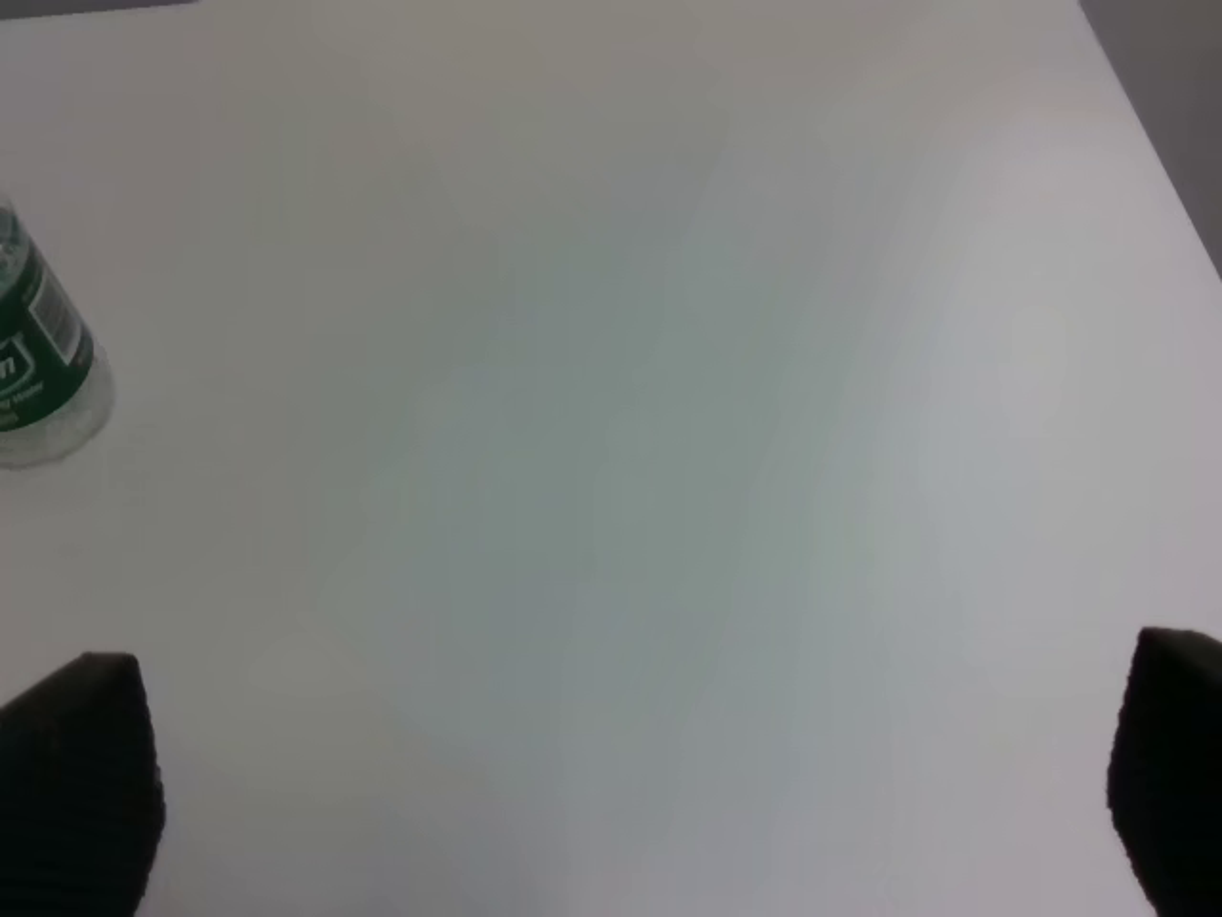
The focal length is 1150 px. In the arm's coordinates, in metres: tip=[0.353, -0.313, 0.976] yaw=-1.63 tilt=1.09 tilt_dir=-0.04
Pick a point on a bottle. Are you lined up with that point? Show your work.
Bottle: at (33, 365)
Where the gripper would land, going straight down: below the picture
Gap right in the picture ≈ -0.202 m
Gap up in the picture ≈ 0.222 m
Picture right, in the arm's axes = (cos(yaw), sin(yaw)) = (cos(-1.63), sin(-1.63)) = (-0.059, -0.998)
Picture up, in the arm's axes = (-sin(yaw), cos(yaw)) = (0.998, -0.059)
Move = gap right × picture right + gap up × picture up = -0.202 × (-0.059, -0.998) + 0.222 × (0.998, -0.059) = (0.233, 0.188) m
Goal = tip + move = (0.353, -0.313) + (0.233, 0.188) = (0.586, -0.125) m
Distance to move = √(0.233² + 0.188²) = 0.299 m
Lined up (within 0.02 m)? 0.299 ≥ 0.02, so no
